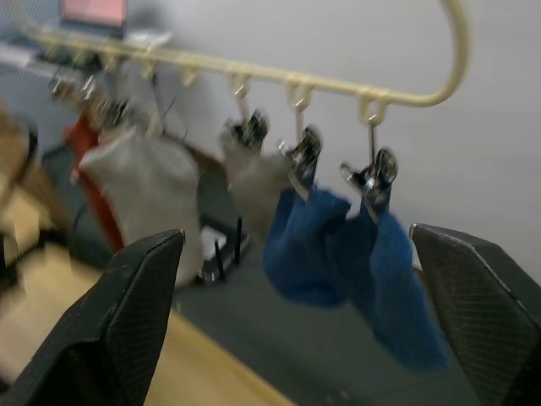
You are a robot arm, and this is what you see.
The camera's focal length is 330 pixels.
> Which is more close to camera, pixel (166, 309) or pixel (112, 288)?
pixel (112, 288)
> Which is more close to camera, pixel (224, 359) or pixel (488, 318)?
pixel (488, 318)
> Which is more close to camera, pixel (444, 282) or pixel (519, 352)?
pixel (519, 352)
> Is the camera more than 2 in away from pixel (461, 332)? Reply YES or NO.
YES
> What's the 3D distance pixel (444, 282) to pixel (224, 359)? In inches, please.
approximately 12.5 in
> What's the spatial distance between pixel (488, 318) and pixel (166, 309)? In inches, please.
approximately 3.0 in
